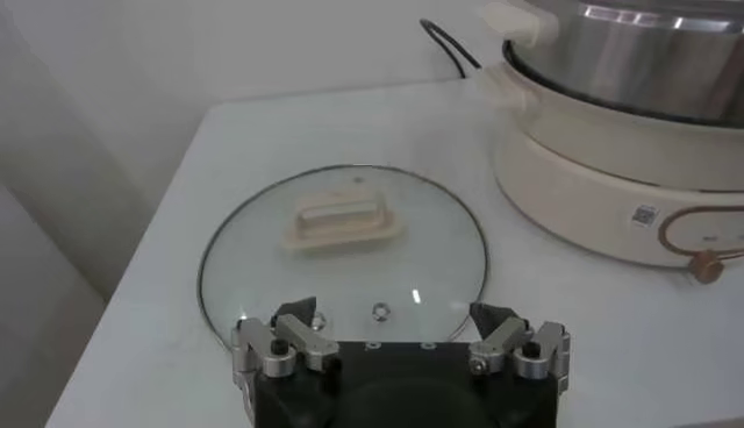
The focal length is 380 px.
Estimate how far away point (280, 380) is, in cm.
13.9
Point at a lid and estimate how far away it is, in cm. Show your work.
Location: (357, 236)
Edges: (203, 255), (486, 252)
Apparent size = √((486 - 203)² + (255 - 252)²) = 283 px
Actual size ≈ 27.4 cm
Distance = focal length · actual size / apparent size = 380 · 27.4 / 283 = 36.8 cm
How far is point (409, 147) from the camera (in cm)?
51.5
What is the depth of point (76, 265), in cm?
74.5
